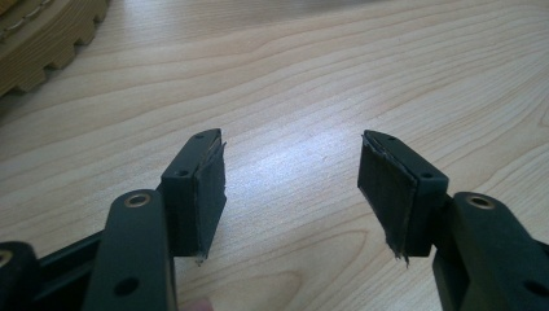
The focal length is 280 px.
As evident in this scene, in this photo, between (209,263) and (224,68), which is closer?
(209,263)

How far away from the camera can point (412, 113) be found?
182mm

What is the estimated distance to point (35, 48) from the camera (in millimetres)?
116

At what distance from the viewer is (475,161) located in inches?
6.94

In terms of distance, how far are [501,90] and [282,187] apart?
20.3 cm

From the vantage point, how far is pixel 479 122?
194mm

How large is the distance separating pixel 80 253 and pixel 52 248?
0.176 feet

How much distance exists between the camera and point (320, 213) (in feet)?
0.444

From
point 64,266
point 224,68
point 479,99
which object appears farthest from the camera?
point 479,99

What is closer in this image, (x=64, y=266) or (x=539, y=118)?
(x=64, y=266)

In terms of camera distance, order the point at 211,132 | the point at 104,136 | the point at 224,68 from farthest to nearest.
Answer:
1. the point at 224,68
2. the point at 104,136
3. the point at 211,132

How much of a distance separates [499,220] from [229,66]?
14.2 centimetres

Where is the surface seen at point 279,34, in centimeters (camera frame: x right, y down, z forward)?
(0.3, -8.0, 18.5)

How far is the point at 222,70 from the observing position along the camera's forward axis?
0.524 ft

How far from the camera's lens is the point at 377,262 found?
0.431 ft

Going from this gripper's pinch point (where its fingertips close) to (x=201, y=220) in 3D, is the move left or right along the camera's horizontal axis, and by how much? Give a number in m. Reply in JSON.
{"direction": "left", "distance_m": 0.025}

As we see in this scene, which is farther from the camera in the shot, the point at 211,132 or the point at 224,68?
the point at 224,68

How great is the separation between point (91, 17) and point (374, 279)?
18.8 centimetres

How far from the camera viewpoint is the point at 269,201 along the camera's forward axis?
5.20 inches

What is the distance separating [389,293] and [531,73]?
9.55 inches

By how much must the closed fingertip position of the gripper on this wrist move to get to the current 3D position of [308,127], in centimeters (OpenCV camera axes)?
(1.4, -1.1, 4.9)

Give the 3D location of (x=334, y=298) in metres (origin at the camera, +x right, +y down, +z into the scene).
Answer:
(0.026, 0.061, 0.120)

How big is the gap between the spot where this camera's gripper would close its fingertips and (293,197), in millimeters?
38

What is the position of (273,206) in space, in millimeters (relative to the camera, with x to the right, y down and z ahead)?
(0, 24, 131)

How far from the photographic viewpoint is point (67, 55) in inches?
5.27

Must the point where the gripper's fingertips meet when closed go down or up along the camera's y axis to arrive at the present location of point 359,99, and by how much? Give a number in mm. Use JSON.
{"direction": "up", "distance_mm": 31}

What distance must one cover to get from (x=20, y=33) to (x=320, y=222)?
0.482ft
